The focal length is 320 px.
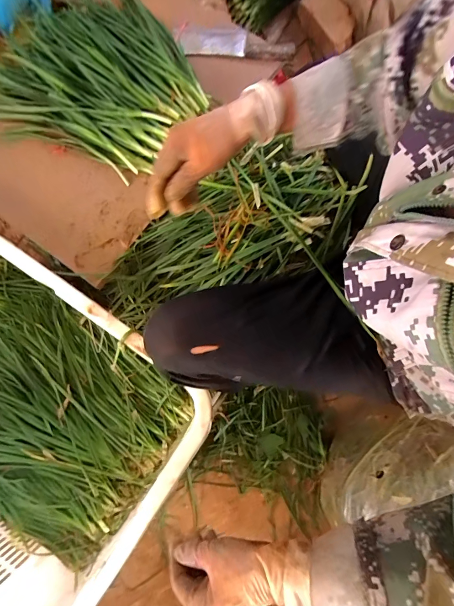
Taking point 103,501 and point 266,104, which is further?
point 103,501

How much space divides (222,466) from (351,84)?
0.778 m

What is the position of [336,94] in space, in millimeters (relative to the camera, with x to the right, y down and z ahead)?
(124, -236, 357)

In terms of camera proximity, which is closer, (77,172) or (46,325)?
(77,172)

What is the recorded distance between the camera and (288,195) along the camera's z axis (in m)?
0.523

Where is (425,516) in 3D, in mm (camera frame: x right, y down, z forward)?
(208, 223, 329)

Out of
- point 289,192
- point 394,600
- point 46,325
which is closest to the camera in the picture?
point 394,600

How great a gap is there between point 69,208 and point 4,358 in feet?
1.109

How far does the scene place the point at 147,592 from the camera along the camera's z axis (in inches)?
28.31

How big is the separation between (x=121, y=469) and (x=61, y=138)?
2.091 feet

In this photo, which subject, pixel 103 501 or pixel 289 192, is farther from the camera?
pixel 103 501

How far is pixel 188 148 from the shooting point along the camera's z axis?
1.128ft

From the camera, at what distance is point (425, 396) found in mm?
375

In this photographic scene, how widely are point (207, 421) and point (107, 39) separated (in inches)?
28.94

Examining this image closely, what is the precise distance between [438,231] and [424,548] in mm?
298

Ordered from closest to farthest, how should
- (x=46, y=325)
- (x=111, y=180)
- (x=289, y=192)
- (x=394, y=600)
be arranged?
1. (x=394, y=600)
2. (x=289, y=192)
3. (x=111, y=180)
4. (x=46, y=325)

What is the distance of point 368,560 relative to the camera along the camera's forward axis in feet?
0.993

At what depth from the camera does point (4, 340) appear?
0.654m

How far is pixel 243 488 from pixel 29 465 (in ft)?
1.539

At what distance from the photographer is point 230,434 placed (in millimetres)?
756

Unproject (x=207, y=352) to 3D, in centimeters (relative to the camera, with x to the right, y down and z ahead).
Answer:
(-2.2, 5.4, 34.9)

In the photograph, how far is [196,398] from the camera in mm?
467

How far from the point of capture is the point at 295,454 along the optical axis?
0.767 meters
